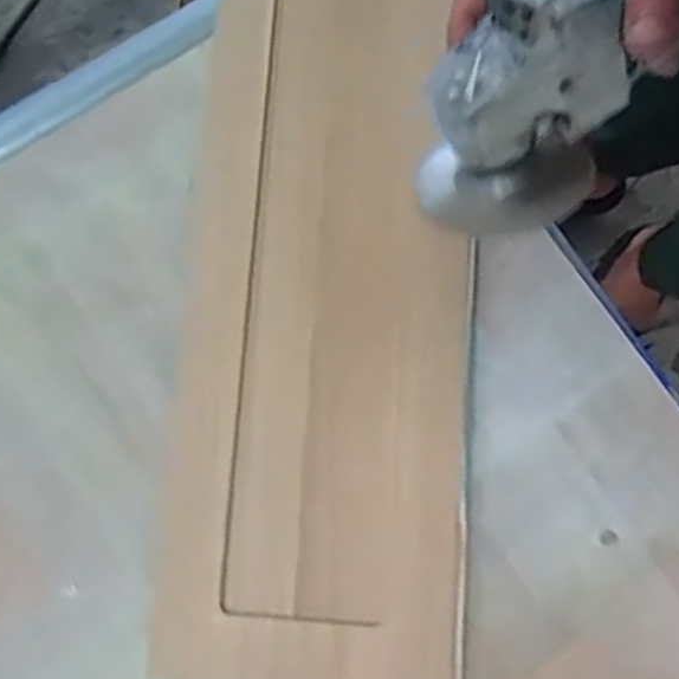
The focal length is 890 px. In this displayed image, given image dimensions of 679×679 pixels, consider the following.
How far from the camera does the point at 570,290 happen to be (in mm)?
590

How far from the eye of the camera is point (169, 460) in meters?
0.556

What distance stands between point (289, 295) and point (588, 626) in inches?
10.85

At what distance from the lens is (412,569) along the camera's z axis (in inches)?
21.90

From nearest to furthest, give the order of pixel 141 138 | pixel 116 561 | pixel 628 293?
pixel 116 561, pixel 141 138, pixel 628 293

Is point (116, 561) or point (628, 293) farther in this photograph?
point (628, 293)

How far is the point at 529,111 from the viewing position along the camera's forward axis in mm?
418

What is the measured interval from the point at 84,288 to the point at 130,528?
0.525 ft

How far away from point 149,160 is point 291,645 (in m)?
0.329

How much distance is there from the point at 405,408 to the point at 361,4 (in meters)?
0.280

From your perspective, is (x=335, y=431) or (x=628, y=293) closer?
(x=335, y=431)

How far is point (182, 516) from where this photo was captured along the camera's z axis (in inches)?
21.74

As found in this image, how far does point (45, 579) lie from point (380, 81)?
1.273 feet

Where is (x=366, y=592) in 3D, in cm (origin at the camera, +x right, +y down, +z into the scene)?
(1.6, 15.3, 55.0)

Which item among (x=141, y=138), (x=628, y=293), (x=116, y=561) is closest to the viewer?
(x=116, y=561)

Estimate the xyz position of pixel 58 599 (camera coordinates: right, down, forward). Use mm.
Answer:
(-175, 162, 553)

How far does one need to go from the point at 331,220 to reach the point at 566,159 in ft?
0.583

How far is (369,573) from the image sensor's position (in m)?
0.554

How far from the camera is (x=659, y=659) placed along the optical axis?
0.567 m

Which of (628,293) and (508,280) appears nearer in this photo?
(508,280)

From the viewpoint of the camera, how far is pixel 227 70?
0.607 meters

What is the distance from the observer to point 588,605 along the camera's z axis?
0.565 meters

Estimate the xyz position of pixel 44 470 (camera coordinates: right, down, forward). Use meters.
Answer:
(-0.188, 0.083, 0.562)
